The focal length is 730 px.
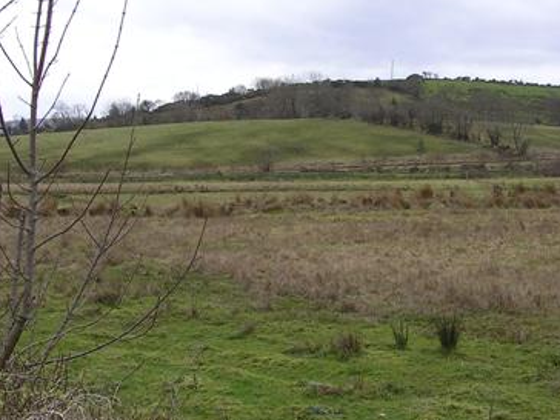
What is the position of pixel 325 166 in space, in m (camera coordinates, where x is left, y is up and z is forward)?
(-3.98, 3.75, 63.71)

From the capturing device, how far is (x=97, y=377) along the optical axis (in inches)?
320

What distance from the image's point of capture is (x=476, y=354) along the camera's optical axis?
9.13m

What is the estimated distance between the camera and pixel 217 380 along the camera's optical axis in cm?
829

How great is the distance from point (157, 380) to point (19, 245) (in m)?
4.37

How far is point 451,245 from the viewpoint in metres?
18.5

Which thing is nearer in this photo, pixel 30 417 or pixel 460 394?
pixel 30 417

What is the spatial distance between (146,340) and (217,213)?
18378 mm

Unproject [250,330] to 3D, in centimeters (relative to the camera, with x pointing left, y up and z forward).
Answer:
(44, -176, 1064)

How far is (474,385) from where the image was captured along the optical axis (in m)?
7.88

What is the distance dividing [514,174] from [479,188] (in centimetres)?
1507

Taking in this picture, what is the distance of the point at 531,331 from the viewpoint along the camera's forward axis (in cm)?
992

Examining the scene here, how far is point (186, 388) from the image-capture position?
7.77m

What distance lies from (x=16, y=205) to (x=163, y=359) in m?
5.34

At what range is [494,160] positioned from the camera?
217 ft

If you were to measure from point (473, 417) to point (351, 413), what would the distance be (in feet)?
3.85

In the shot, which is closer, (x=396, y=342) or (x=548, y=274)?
(x=396, y=342)

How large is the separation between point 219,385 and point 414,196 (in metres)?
25.3

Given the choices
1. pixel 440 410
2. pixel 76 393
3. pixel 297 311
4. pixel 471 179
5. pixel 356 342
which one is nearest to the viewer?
pixel 76 393

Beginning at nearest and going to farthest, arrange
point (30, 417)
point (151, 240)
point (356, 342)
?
point (30, 417), point (356, 342), point (151, 240)

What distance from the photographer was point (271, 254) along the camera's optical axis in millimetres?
17466

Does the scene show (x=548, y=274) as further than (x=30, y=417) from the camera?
Yes

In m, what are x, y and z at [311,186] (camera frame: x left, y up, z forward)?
(-1.85, 1.34, 42.63)
